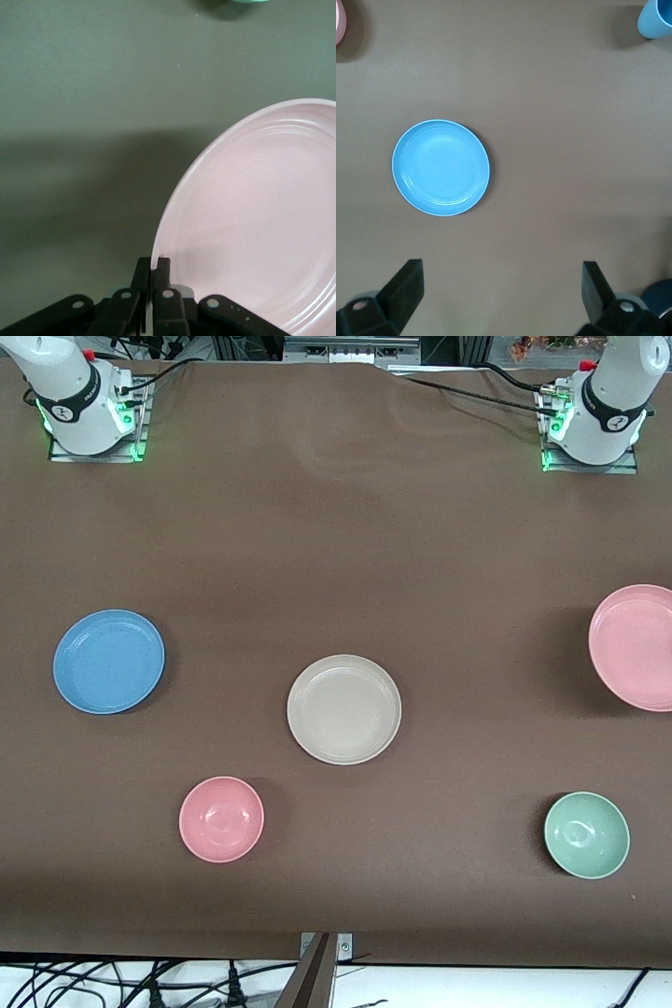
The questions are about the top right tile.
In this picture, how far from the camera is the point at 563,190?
22.2 inches

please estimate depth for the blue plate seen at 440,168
22.5 inches

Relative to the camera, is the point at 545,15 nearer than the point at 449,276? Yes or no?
yes

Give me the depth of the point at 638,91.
20.2 inches

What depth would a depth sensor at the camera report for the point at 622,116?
20.7 inches

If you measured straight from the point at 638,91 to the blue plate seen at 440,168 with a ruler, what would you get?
16.8 inches

